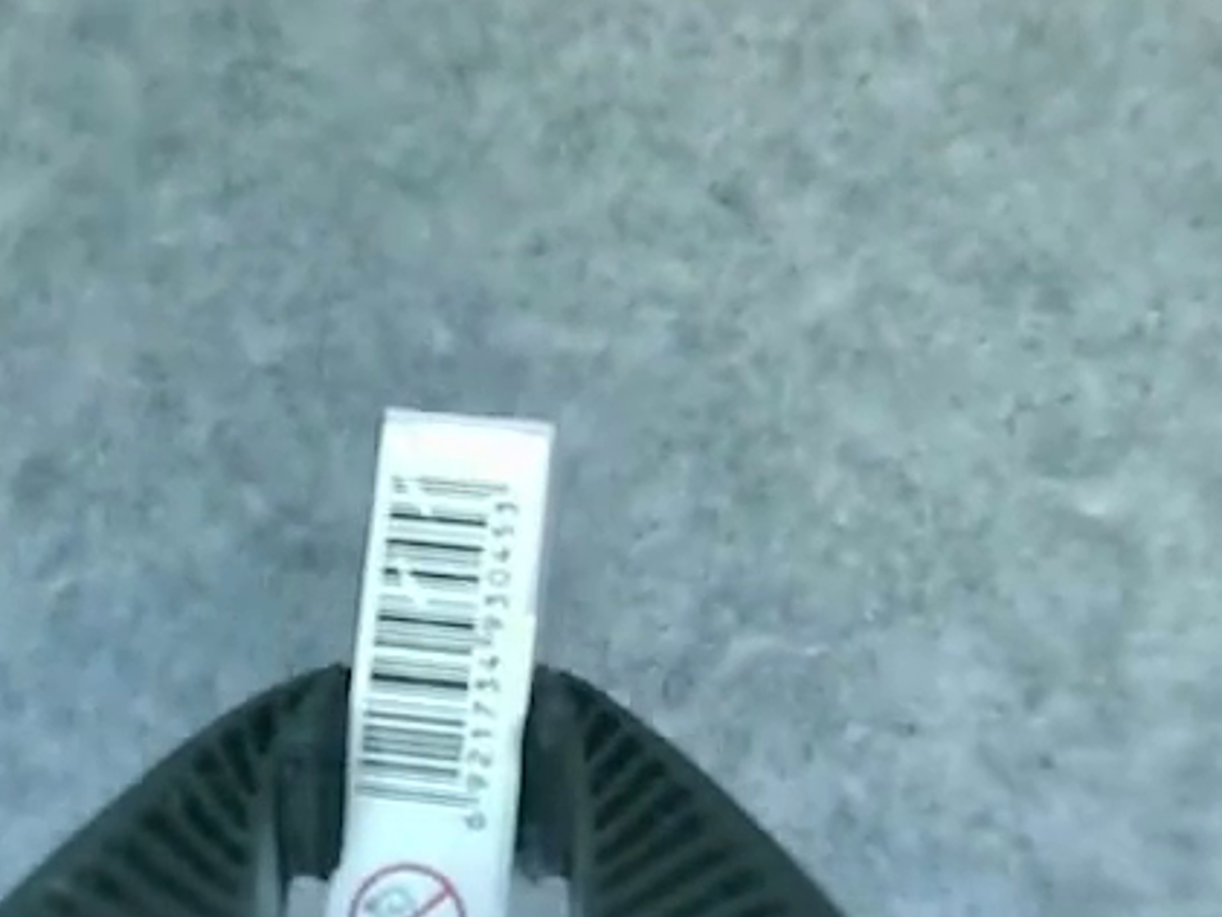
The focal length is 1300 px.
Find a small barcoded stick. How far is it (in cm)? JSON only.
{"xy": [462, 605], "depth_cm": 12.7}
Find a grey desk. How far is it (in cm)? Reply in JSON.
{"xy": [991, 198], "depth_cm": 15.3}
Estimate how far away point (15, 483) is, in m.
0.167
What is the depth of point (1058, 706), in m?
0.143
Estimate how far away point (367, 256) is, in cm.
16.4
